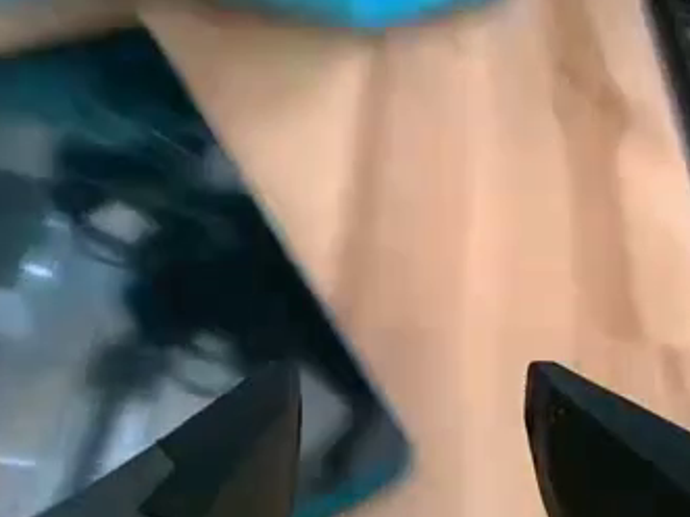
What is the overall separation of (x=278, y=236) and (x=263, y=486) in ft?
0.471

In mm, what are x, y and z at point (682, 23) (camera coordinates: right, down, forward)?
(166, -115, 329)

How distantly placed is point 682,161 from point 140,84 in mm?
213

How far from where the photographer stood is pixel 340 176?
0.237m

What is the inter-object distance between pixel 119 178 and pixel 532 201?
144 mm

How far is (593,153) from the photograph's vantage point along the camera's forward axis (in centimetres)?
26.6

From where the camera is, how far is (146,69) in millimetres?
252

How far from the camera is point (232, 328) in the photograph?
19.7 cm

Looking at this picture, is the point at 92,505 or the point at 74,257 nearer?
the point at 92,505

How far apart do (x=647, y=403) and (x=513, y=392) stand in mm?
43

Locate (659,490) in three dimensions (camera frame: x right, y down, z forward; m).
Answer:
(0.032, 0.024, 0.067)

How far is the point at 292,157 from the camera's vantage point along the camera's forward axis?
0.239 m

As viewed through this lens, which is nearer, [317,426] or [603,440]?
[603,440]

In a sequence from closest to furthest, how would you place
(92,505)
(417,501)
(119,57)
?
(92,505), (417,501), (119,57)

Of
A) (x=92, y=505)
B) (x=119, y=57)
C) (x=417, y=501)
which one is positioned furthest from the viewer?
(x=119, y=57)

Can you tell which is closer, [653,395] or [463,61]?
[653,395]

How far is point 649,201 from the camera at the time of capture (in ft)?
0.838

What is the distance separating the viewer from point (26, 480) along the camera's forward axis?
16.4 centimetres

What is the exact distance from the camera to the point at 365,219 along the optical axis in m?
0.228

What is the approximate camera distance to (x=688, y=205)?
257 millimetres

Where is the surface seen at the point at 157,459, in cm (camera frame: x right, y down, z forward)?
(-2.0, 2.1, 7.1)

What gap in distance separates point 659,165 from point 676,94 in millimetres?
50

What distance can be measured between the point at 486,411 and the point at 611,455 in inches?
4.74
